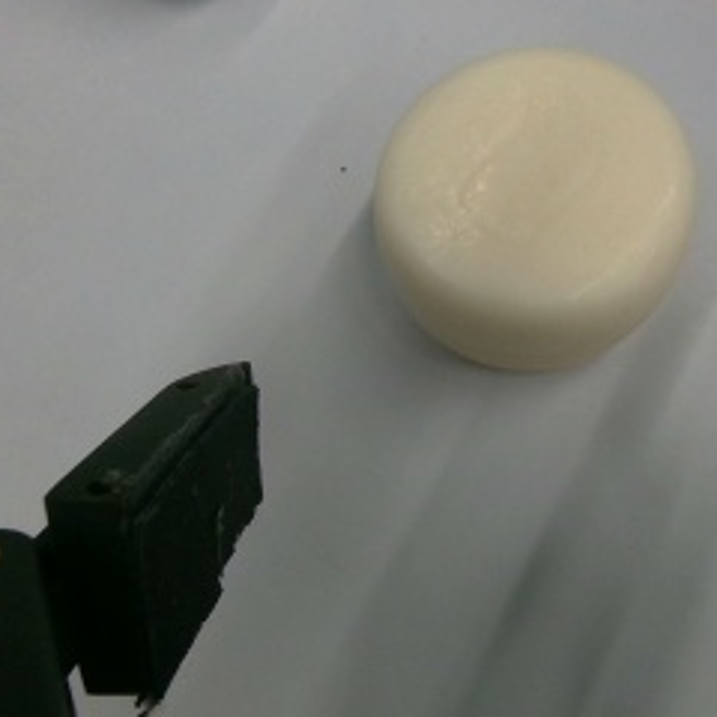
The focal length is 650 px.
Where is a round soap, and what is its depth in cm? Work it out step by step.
Location: (533, 201)
Opposite edges: (493, 365), (571, 52)
Size in the image = √((571 − 493)² + (365 − 52)²) = 323 px
Actual size ≈ 6.6 cm
Distance = focal length × actual size / size in the image = 650 × 6.6 / 323 = 13.3 cm
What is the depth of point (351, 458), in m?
0.152
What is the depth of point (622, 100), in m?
0.128
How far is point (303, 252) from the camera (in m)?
0.168
